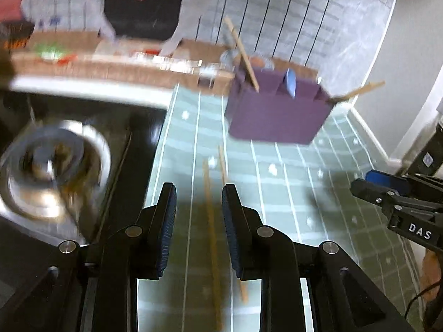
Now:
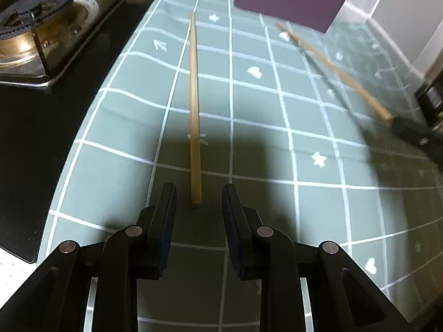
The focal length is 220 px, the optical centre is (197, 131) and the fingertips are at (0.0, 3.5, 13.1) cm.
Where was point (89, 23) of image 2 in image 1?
[106, 176]
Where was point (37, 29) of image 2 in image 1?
[62, 187]
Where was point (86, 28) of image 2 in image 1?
[105, 184]
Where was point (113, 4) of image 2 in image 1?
[123, 148]
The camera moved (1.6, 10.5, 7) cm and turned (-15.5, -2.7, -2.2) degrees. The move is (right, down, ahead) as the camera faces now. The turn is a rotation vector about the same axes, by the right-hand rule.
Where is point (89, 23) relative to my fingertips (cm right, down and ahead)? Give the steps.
Same point in image 1: (106, 176)
Lens distortion: too large to triangulate
Depth by eye ≈ 20.5 cm
Right of the camera ≈ -12.2 cm
Down from the camera ≈ -12.3 cm
From the fingertips = (right, down, depth) - fingertips = (-12.2, -12.3, 20.5) - (0.0, 3.5, 13.1) = (-12.2, -15.8, 7.4) cm
Between the fingers? no
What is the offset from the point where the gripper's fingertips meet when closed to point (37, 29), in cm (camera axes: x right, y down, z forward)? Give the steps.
Same point in image 1: (62, 187)
Lens distortion: too large to triangulate
Depth by eye ≈ 16.8 cm
Right of the camera ≈ -16.9 cm
Down from the camera ≈ -10.8 cm
From the fingertips = (right, down, depth) - fingertips = (-16.9, -10.8, 16.8) - (0.0, 3.5, 13.1) = (-16.9, -14.3, 3.7) cm
Between the fingers? no
